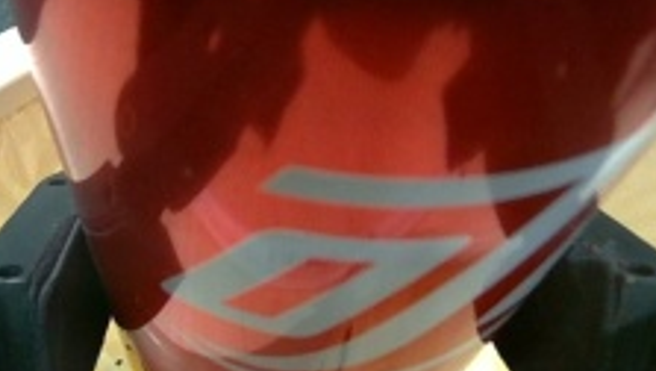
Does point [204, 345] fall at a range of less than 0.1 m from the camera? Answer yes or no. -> yes
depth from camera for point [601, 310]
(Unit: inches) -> It's about 3.0 in away.
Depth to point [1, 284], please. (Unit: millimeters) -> Depth: 67 mm.
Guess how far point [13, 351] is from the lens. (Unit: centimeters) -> That's 6.8 cm.
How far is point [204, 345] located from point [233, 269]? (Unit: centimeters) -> Somewhere around 1.6 cm.
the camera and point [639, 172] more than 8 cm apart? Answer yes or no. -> yes
